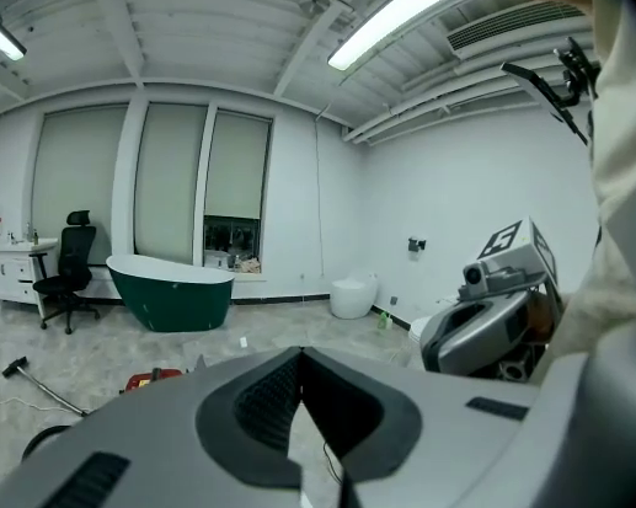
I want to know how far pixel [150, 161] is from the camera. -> 159 centimetres
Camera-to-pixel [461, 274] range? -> 165 centimetres
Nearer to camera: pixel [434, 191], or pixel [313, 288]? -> Pixel [434, 191]
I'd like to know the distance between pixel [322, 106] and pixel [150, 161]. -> 237 centimetres
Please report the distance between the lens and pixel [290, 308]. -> 244 centimetres
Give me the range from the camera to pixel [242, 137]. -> 212 centimetres
